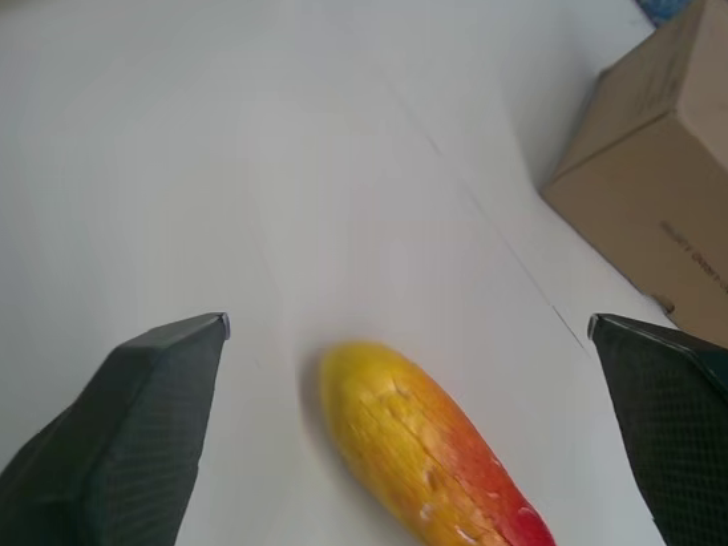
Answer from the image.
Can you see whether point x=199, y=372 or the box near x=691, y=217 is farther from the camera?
the box near x=691, y=217
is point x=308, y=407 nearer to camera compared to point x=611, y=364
no
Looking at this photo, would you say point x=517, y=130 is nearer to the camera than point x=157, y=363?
no
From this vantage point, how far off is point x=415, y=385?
approximately 194 mm
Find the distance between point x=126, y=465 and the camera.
approximately 60 mm
